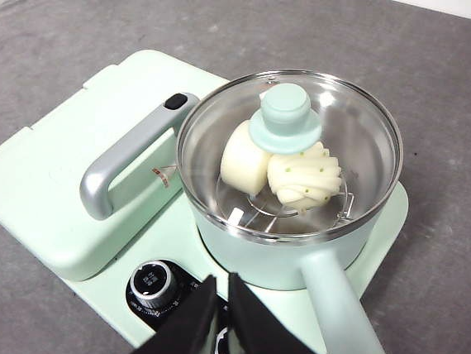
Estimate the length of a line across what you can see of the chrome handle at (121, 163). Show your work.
Real size ≈ 12.8 cm
Edge pixels: (86, 208), (176, 93)
Apparent size = √((176 - 86)² + (208 - 93)²) = 146 px
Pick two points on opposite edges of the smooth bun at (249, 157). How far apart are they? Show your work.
Real size ≈ 3.7 cm
Edge pixels: (225, 147), (267, 165)
Apparent size = √((267 - 225)² + (165 - 147)²) = 46 px
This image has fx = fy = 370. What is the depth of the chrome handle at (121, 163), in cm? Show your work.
Depth = focal length × real size / apparent size = 370 × 12.8 / 146 = 32.4 cm
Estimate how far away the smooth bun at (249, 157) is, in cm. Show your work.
Depth = focal length × real size / apparent size = 370 × 3.7 / 46 = 29.8 cm
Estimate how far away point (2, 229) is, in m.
0.430
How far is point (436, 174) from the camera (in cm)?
41.2
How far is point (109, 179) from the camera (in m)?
0.295
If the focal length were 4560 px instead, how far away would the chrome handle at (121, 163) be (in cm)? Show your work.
Depth = focal length × real size / apparent size = 4560 × 12.8 / 146 = 399.8 cm
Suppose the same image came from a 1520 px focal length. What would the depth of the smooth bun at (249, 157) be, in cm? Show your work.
Depth = focal length × real size / apparent size = 1520 × 3.7 / 46 = 122.3 cm
